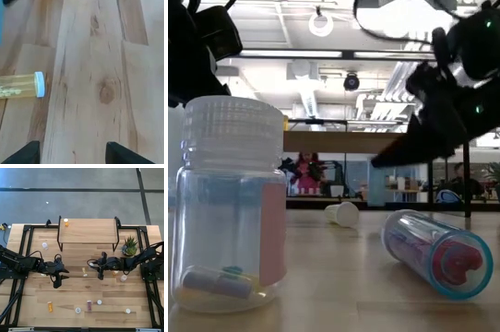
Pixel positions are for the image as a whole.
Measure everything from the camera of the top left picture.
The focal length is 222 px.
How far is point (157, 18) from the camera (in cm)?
36.6
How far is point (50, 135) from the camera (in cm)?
22.7
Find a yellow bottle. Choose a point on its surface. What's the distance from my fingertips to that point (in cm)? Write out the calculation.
Where the fingertips would meet: pixel (77, 152), depth ≈ 11.0 cm
Yellow bottle: pixel (13, 86), depth ≈ 24.1 cm
Forward = object depth − fingertip depth = 24.1 − 11.0 = 13.1 cm
Right of the fingertips ≈ -5.7 cm
Down from the fingertips ≈ -4.9 cm
Distance = √(forward² + right² + down²) = √(13.1² + (-5.7)² + (-4.9)²) = 15.1 cm
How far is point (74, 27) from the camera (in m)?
0.32
